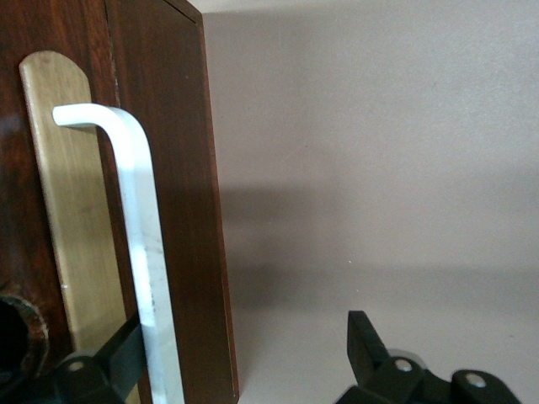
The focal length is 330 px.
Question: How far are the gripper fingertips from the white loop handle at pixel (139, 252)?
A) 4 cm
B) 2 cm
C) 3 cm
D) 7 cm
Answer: D

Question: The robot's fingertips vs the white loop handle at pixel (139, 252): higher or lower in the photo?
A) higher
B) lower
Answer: B

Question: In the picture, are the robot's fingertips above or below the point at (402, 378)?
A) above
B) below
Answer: A

